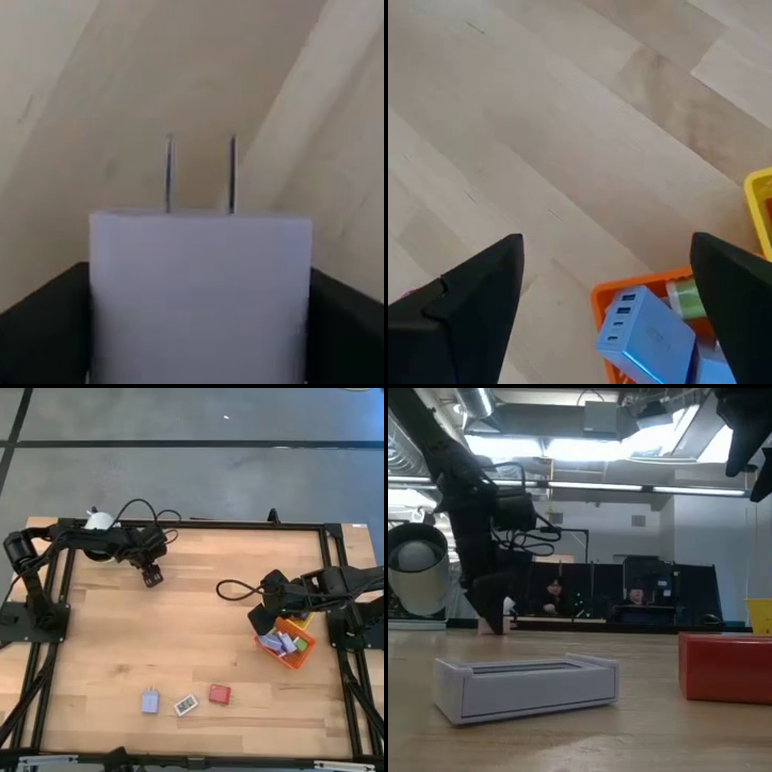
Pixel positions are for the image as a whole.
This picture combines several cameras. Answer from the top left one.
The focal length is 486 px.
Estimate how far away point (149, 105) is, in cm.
11.0
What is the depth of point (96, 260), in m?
0.089
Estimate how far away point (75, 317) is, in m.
0.084
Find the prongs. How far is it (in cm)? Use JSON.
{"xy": [232, 178], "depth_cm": 10.7}
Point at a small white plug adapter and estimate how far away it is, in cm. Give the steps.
Pixel: (199, 301)
Edge pixels: (93, 328), (304, 337)
Size in pixels = √((304 − 93)² + (337 − 328)²) = 211 px
Actual size ≈ 3.9 cm
Depth = focal length × actual size / size in pixels = 486 × 3.9 / 211 = 9.0 cm
